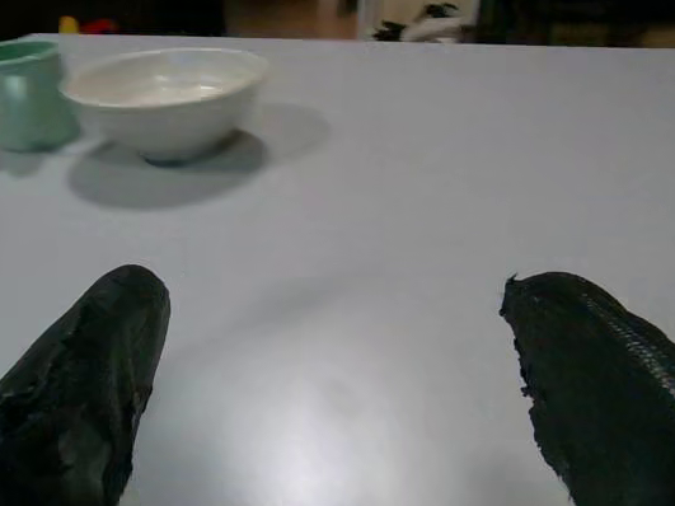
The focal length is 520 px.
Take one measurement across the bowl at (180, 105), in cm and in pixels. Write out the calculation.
Actual span ≈ 12.3 cm
Edge pixels: (76, 105), (252, 105)
Span in the image = 252 − 76 = 176 px
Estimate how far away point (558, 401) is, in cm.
8.4
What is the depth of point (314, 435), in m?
0.207
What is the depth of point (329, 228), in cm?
32.7
